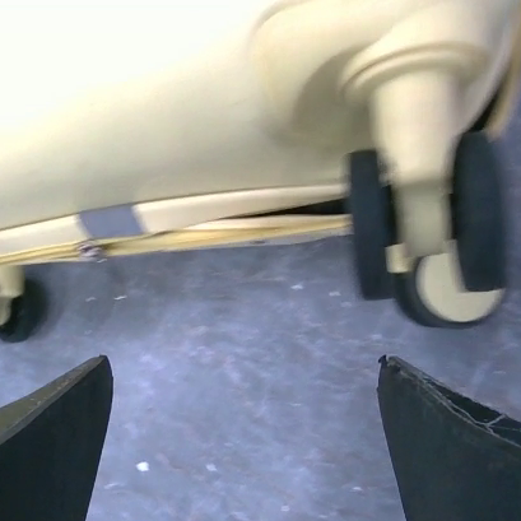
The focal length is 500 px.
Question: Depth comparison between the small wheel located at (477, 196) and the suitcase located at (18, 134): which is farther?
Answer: the suitcase

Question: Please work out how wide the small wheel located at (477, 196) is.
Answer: about 14 millimeters

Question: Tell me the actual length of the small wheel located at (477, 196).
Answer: about 50 millimeters

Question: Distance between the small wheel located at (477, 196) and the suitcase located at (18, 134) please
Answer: about 158 millimeters

